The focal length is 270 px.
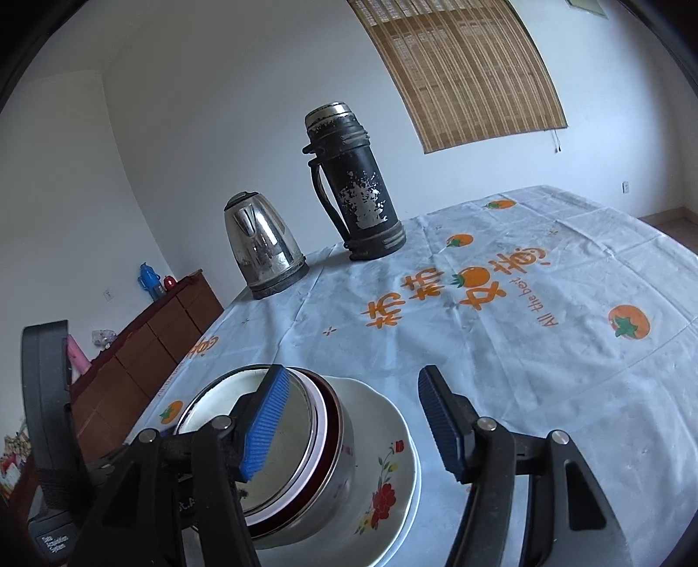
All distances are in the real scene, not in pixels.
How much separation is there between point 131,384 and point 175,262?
4.547 feet

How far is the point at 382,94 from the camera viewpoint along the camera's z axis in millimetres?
1343

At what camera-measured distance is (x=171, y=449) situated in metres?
0.07

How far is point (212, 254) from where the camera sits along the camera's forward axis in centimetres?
214.8

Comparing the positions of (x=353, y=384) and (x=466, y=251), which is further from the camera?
(x=466, y=251)

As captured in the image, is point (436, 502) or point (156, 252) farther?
point (156, 252)

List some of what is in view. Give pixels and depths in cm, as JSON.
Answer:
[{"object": "plate", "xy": [384, 441], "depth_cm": 15.4}, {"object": "bowls", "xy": [301, 462], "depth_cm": 10.5}]

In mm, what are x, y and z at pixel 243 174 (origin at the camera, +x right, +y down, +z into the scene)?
(-810, -940, 1736)

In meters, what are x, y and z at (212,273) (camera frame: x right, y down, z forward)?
(-1.302, -0.252, 2.258)

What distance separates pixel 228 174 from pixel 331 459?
2160mm

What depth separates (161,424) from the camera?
1.018 feet

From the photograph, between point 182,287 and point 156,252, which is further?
point 156,252

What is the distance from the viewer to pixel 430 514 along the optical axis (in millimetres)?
124

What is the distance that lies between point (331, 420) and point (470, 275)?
30.0 centimetres

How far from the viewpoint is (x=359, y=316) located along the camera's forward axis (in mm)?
370

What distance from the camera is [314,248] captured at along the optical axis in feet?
6.38

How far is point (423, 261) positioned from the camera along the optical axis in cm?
44.4

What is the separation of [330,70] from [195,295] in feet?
6.99
